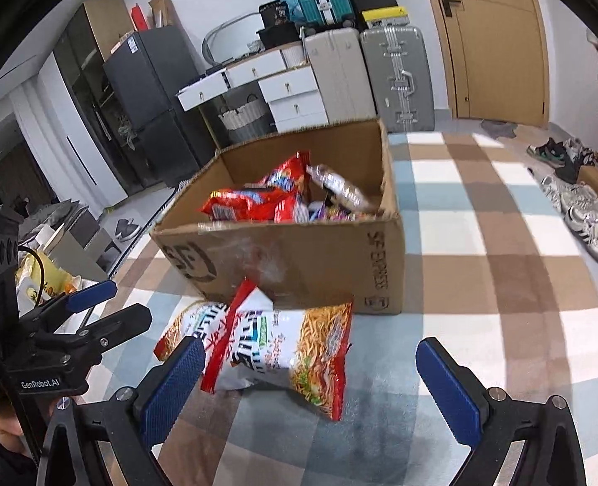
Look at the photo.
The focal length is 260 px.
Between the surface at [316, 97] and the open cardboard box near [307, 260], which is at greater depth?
The surface at [316, 97].
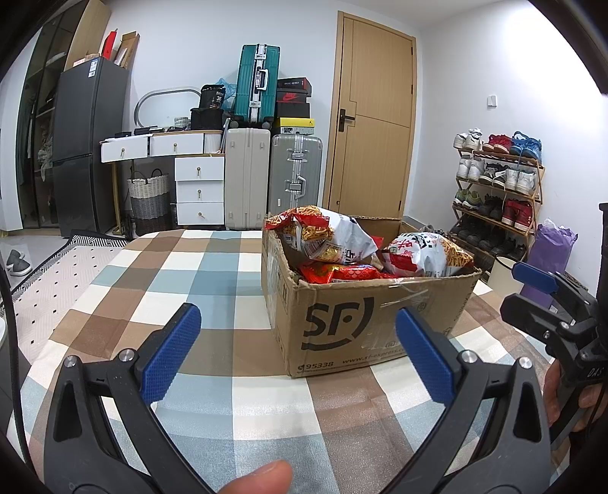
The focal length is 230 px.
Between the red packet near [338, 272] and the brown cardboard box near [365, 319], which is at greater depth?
The red packet.
